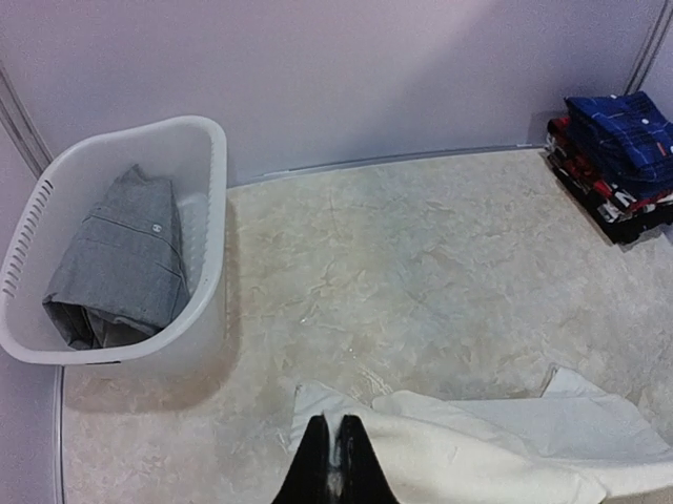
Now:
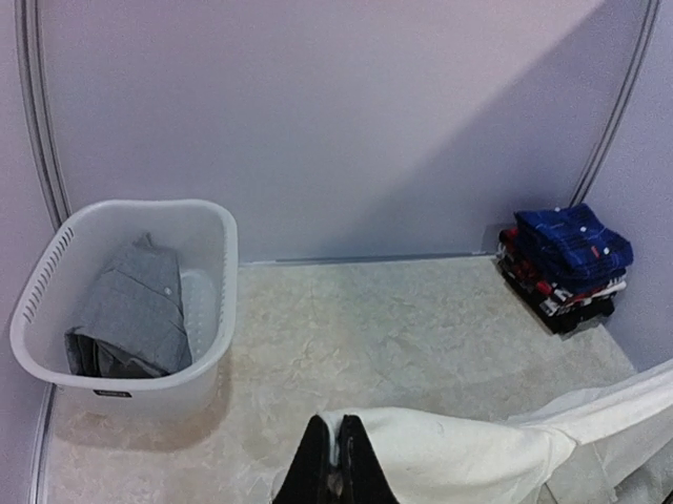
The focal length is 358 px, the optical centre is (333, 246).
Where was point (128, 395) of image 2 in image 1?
[119, 362]
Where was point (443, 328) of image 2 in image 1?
[488, 237]
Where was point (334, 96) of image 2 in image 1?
out of view
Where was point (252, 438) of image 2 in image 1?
[267, 388]
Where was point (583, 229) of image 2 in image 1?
[645, 121]
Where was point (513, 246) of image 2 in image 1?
[564, 138]
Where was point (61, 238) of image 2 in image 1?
[38, 195]
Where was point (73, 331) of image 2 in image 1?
[50, 299]
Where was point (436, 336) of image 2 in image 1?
[481, 247]
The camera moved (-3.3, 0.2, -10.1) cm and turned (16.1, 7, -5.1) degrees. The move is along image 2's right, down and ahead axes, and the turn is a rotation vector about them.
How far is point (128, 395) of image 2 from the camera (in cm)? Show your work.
Match in image 1: (119, 362)
Lens distortion: too large to triangulate
Estimated depth ≈ 33.1 cm
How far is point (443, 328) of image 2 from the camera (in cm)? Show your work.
Match in image 1: (488, 237)
Lens distortion: too large to triangulate
Estimated depth ≈ 62.5 cm
